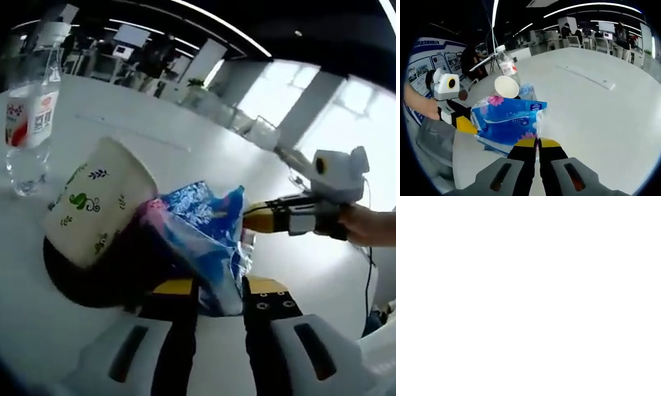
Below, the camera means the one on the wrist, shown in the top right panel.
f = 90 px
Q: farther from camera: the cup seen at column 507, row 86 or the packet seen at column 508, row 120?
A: the cup
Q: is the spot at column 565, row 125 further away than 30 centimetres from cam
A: no
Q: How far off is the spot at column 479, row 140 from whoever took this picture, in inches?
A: 5.1 inches
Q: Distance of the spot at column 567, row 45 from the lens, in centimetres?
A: 257.4 centimetres
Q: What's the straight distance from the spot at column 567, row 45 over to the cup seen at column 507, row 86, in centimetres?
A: 332.3 centimetres
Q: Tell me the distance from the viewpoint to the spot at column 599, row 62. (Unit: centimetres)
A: 37.3 centimetres
